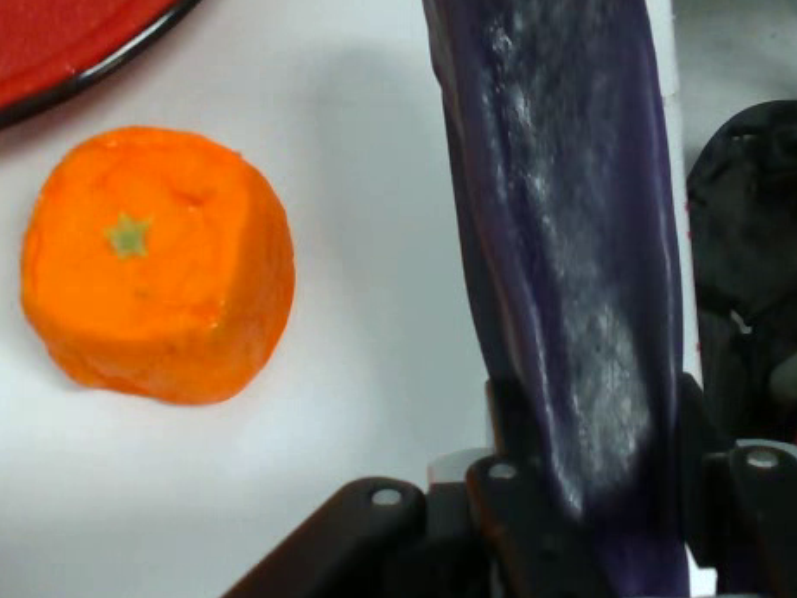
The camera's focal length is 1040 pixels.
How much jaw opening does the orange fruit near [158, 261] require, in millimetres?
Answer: Best guess: 67 mm.
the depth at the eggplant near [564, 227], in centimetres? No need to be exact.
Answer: Looks like 17 cm.
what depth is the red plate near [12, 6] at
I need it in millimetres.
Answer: It's roughly 281 mm from the lens.
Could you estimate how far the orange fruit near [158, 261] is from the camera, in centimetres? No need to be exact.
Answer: It's about 22 cm away.
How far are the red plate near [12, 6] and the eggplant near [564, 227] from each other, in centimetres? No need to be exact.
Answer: Somewhere around 18 cm.
